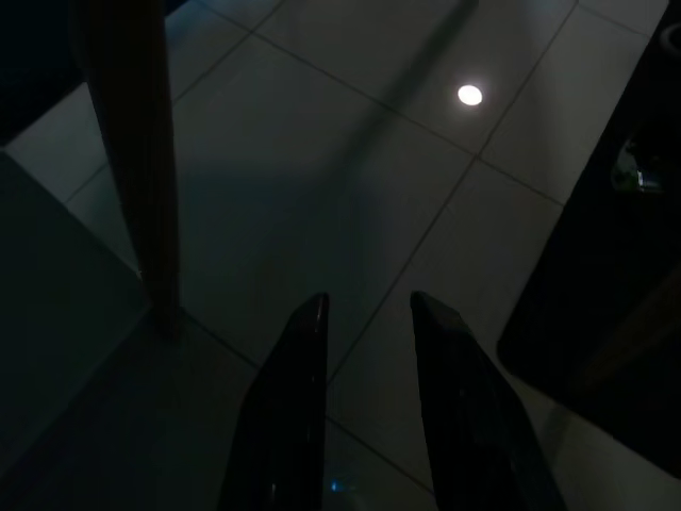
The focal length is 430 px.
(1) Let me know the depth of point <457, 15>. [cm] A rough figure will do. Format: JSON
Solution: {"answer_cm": 98}
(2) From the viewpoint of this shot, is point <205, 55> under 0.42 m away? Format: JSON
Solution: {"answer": false}
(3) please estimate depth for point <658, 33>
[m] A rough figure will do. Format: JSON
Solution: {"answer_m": 0.98}
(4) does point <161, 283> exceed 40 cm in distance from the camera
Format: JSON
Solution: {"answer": true}
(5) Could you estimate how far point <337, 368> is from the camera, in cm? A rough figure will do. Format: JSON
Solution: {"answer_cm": 70}
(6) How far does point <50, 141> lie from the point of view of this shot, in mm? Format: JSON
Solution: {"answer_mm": 832}
